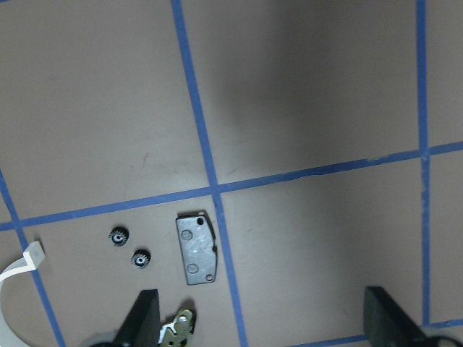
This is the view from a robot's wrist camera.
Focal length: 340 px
- Need the left-right offset of the gears wrt the fingertips. Round it.
- About 0.15 m left.
- how far forward along the gripper's axis is the gears relative to the finger tips
Round it.
- Close to 0.23 m.
